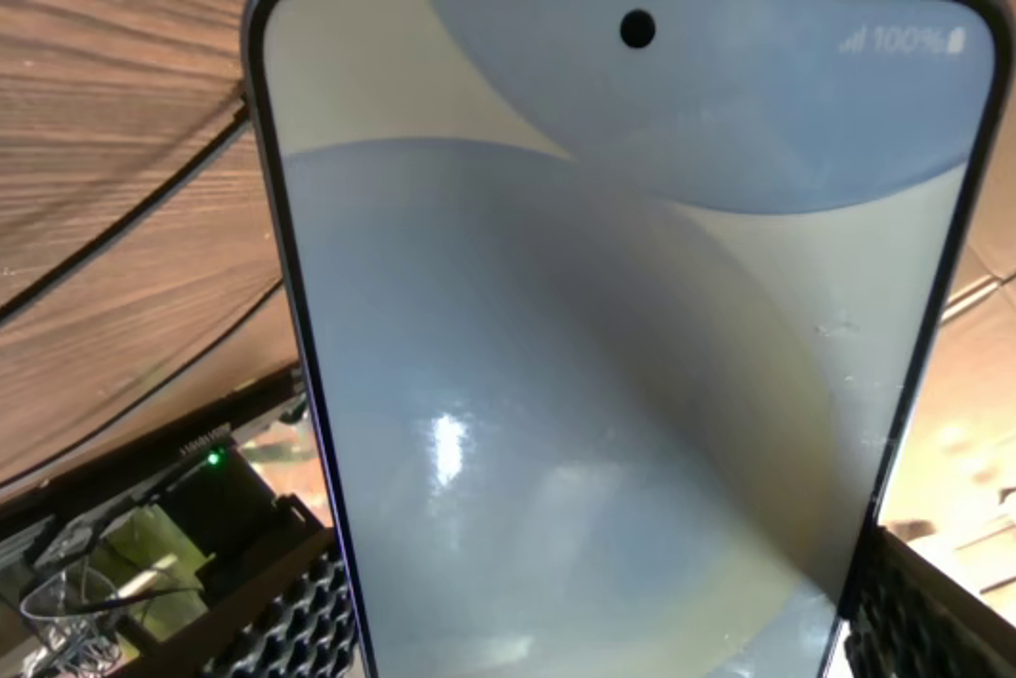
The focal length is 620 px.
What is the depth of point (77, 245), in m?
0.203
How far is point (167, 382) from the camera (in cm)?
36.1
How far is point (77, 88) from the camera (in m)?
0.152
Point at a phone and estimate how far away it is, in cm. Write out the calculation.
Pixel: (625, 199)
Edges: (300, 343), (929, 343)
Apparent span = 929 − 300 = 629 px
Physical span ≈ 7.5 cm
Distance = focal length × physical span ÷ apparent span = 620 × 7.5 ÷ 629 = 7.4 cm
